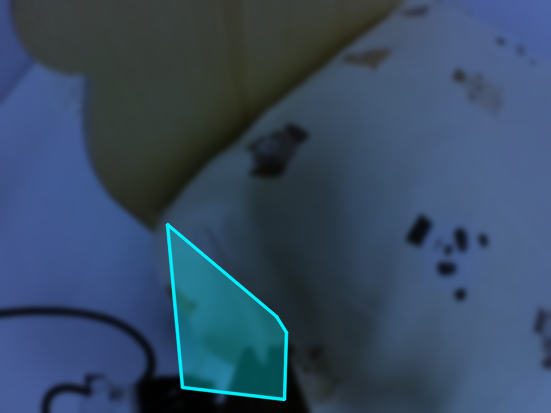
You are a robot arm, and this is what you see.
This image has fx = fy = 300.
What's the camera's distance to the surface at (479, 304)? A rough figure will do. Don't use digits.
three inches
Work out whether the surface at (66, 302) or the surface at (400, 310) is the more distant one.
the surface at (66, 302)
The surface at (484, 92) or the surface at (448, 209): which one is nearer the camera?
the surface at (448, 209)
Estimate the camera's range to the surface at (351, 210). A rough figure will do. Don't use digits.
four inches
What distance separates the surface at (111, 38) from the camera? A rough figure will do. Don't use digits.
three inches
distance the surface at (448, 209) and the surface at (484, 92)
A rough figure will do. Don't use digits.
three inches
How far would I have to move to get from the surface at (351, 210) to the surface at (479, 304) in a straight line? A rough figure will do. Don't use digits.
two inches
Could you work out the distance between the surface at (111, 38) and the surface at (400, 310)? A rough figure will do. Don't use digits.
five inches
